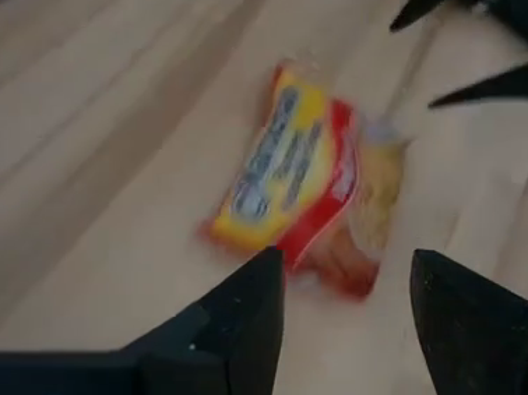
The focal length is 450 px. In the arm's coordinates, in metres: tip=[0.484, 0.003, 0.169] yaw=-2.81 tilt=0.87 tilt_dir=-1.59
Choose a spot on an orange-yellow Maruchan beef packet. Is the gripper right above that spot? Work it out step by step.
Orange-yellow Maruchan beef packet: pixel (312, 196)
Spot straight below the gripper: (219, 349)
Error right in the image ≈ 0.045 m
Error up in the image ≈ 0.092 m
Image right, in the arm's axes = (cos(yaw), sin(yaw)) = (cos(-2.81), sin(-2.81)) = (-0.946, -0.326)
Image up, in the arm's axes = (-sin(yaw), cos(yaw)) = (0.326, -0.946)
Move = error right × image right + error up × image up = 0.045 × (-0.946, -0.326) + 0.092 × (0.326, -0.946) = (-0.013, -0.102) m
Target = tip + move = (0.484, 0.003) + (-0.013, -0.102) = (0.471, -0.099) m
Distance to move = √((-0.013)² + (-0.102)²) = 0.103 m
Lined up (within 0.02 m)? 0.103 ≥ 0.02, so no
